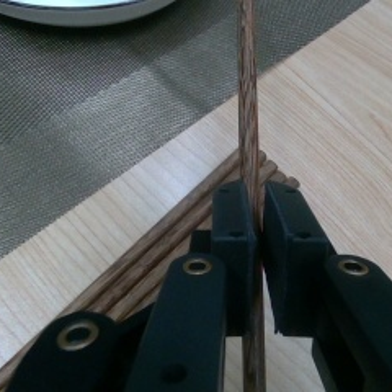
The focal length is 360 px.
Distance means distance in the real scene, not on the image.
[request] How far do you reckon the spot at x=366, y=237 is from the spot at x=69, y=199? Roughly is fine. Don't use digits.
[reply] One hundred forty-five millimetres
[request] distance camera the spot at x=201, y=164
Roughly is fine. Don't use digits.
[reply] One hundred eighty-four millimetres
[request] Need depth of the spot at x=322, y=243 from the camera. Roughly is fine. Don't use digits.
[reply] Seventy-four millimetres
